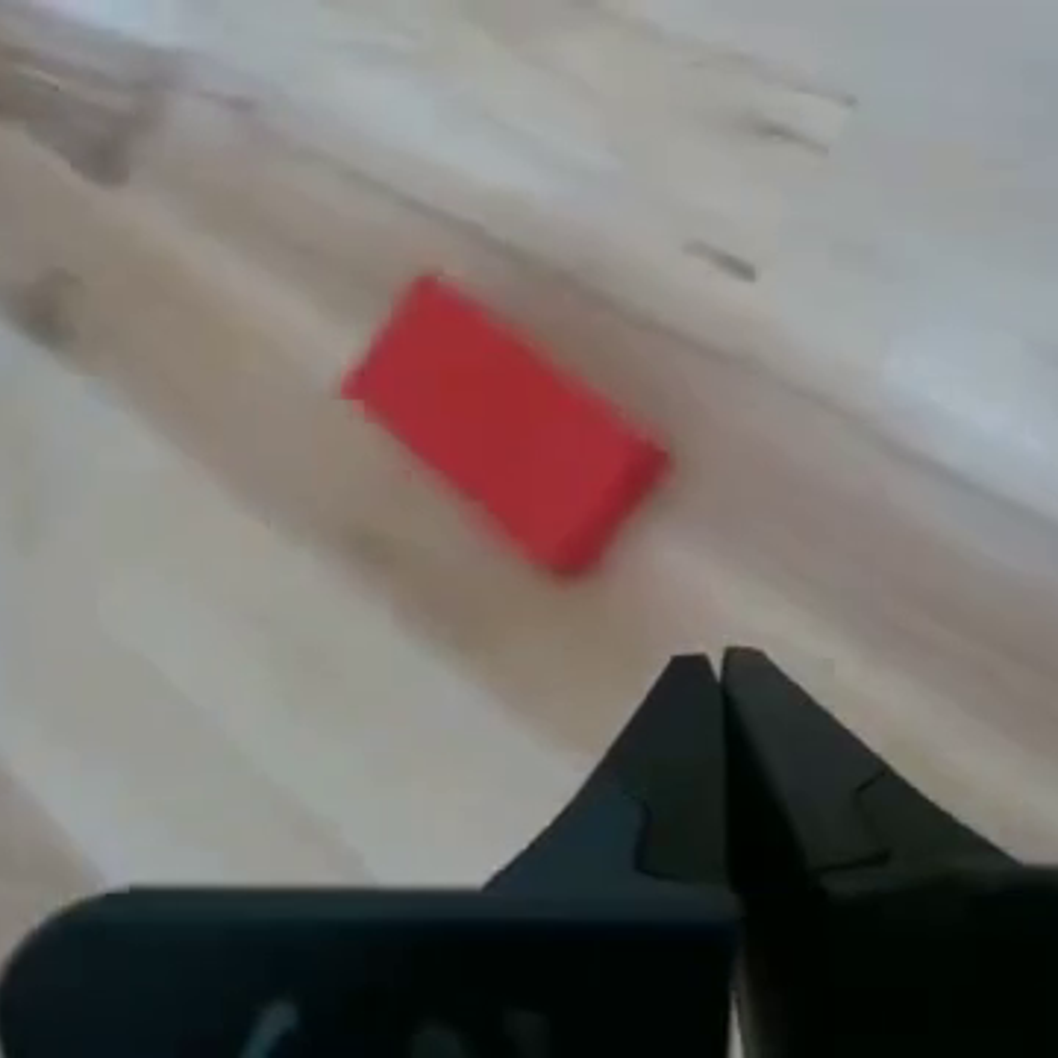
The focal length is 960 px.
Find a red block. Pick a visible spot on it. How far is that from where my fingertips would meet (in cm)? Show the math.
Where the fingertips would meet: at (711, 700), depth ≈ 10.9 cm
Red block: at (506, 462), depth ≈ 17.9 cm
Ahead = object depth - fingertip depth = 17.9 - 10.9 = 7.0 cm
Right of the fingertips ≈ -3.1 cm
Down from the fingertips ≈ -3.2 cm
Total distance = √(ahead² + right² + down²) = √(7.0² + (-3.1)² + (-3.2)²) = 8.3 cm
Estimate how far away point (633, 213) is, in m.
0.193
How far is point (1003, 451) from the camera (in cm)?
16.2
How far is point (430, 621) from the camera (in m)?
0.196
